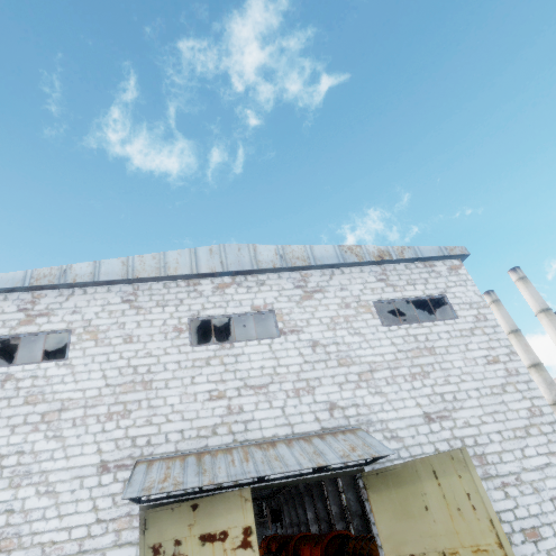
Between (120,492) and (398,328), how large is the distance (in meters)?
9.52

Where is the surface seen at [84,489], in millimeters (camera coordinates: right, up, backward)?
(-4713, -5152, -8251)

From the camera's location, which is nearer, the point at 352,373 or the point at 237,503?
the point at 237,503

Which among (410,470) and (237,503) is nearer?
(237,503)

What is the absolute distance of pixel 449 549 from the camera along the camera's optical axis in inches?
305

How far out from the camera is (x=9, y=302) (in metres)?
10.8

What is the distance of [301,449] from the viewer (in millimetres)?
8842

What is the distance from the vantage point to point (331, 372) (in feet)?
36.4

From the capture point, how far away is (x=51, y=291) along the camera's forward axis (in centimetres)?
1126

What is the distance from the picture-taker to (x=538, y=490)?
997cm

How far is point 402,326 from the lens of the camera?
12.5 m

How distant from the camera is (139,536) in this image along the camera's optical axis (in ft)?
25.9

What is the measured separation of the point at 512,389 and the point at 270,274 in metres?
8.52

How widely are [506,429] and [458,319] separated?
12.1ft

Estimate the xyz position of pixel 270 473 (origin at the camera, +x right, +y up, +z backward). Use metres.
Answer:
(-0.19, -4.28, -7.70)

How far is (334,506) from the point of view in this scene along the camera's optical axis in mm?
28511

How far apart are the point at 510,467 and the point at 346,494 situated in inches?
715

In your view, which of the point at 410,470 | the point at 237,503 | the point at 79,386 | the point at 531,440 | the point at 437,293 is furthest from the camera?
the point at 437,293

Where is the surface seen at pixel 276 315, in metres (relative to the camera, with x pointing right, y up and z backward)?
(-0.08, -1.27, -12.01)

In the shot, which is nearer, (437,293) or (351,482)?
(437,293)

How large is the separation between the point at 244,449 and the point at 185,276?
5.92 m

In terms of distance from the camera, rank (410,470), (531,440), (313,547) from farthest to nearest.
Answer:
(313,547) > (531,440) > (410,470)

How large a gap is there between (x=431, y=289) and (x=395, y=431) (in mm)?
5664
